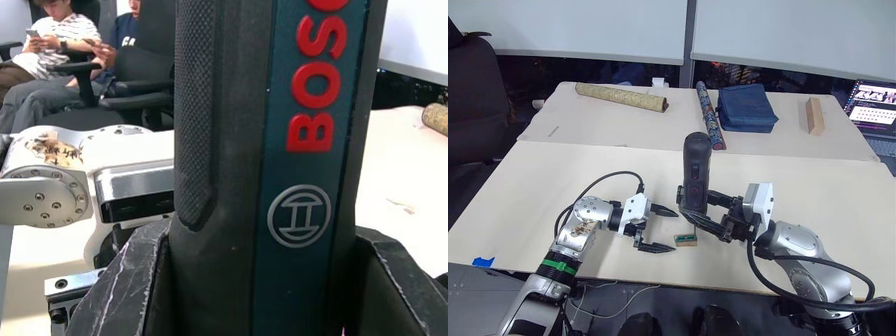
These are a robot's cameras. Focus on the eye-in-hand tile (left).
Prompt: What depth does the camera see the electric screwdriver @ (278, 150) at?
Response: 62mm

Prompt: Estimate depth: the point at (287, 220).
Response: 64mm

Prompt: How far does the point at (268, 323) lie from the point of view of this shot?
Response: 70mm

Prompt: what's the real distance the point at (207, 326) to the point at (11, 197)
Response: 216mm

Prompt: Of the point at (280, 192) and the point at (11, 197), which sits deeper in the scene?
Response: The point at (11, 197)

Prompt: From where this photo was taken, how far away is the point at (90, 261)?
Response: 218mm

Prompt: What's the 3D distance the point at (280, 192) to the electric screwdriver @ (278, 150)?
Response: 7mm

